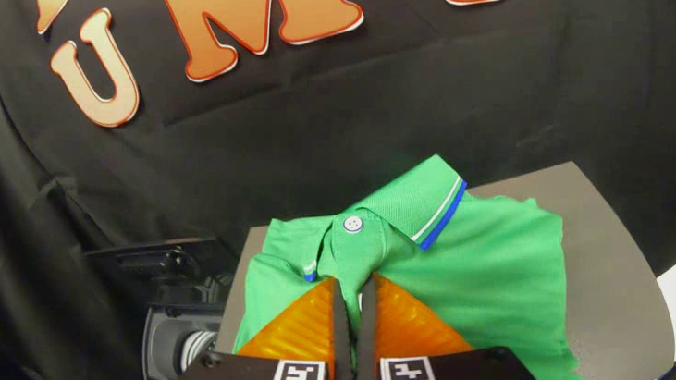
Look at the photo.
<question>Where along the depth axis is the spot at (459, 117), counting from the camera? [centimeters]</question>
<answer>60.3 centimeters</answer>
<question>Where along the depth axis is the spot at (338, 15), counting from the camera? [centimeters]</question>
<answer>45.0 centimeters</answer>
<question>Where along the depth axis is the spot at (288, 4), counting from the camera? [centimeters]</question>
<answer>43.2 centimeters</answer>
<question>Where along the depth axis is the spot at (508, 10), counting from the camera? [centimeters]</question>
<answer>41.6 centimeters</answer>
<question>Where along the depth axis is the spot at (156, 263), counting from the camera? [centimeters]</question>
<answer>43.6 centimeters</answer>
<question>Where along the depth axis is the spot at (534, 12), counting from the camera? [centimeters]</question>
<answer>40.8 centimeters</answer>
